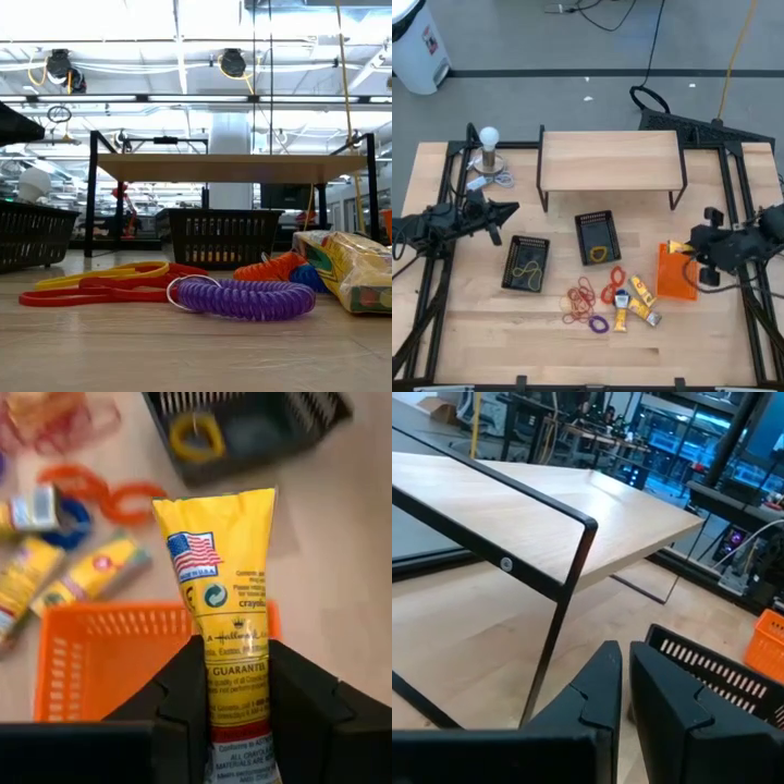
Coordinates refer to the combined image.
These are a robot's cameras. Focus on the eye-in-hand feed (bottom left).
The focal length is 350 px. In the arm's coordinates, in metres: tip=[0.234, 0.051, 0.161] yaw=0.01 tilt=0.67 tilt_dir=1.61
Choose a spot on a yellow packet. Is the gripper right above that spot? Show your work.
Yellow packet: pixel (222, 579)
Spot straight below the gripper: (232, 649)
Error right in the image ≈ -0.004 m
Error up in the image ≈ 0.015 m
Image right, in the arm's axes = (cos(yaw), sin(yaw)) = (cos(0.01), sin(0.01)) = (1.000, 0.010)
Image up, in the arm's axes = (-sin(yaw), cos(yaw)) = (-0.010, 1.000)
Move = error right · image right + error up · image up = -0.004 · (1.000, 0.010) + 0.015 · (-0.010, 1.000) = (-0.004, 0.015) m
New position = tip + move = (0.234, 0.051) + (-0.004, 0.015) = (0.230, 0.066) m
Distance to move = √((-0.004)² + 0.015²) = 0.016 m
Lined up (within 0.02 m)? 0.016 < 0.02, so yes
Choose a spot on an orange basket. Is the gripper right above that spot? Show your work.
Orange basket: pixel (109, 663)
Spot straight below the gripper: (232, 649)
Error right in the image ≈ -0.083 m
Error up in the image ≈ 0.013 m (as if seen from straight overhead; perspective puts the point's pixel below the landing spot)
Image right, in the arm's axes = (cos(yaw), sin(yaw)) = (cos(0.01), sin(0.01)) = (1.000, 0.010)
Image up, in the arm's axes = (-sin(yaw), cos(yaw)) = (-0.010, 1.000)
Move = error right · image right + error up · image up = -0.083 · (1.000, 0.010) + 0.013 · (-0.010, 1.000) = (-0.083, 0.012) m
New position = tip + move = (0.234, 0.051) + (-0.083, 0.012) = (0.151, 0.063) m
Distance to move = √((-0.083)² + 0.012²) = 0.084 m
Lined up (within 0.02 m)? 0.084 ≥ 0.02, so no
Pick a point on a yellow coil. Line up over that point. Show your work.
Yellow coil: pixel (198, 432)
Spot straight below the gripper: (232, 649)
Error right in the image ≈ -0.016 m
Error up in the image ≈ 0.225 m
Image right, in the arm's axes = (cos(yaw), sin(yaw)) = (cos(0.01), sin(0.01)) = (1.000, 0.010)
Image up, in the arm's axes = (-sin(yaw), cos(yaw)) = (-0.010, 1.000)
Move = error right · image right + error up · image up = -0.016 · (1.000, 0.010) + 0.225 · (-0.010, 1.000) = (-0.018, 0.225) m
New position = tip + move = (0.234, 0.051) + (-0.018, 0.225) = (0.216, 0.276) m
Distance to move = √((-0.018)² + 0.225²) = 0.226 m
Already lined up (within 0.02 m)? 0.226 ≥ 0.02, so no
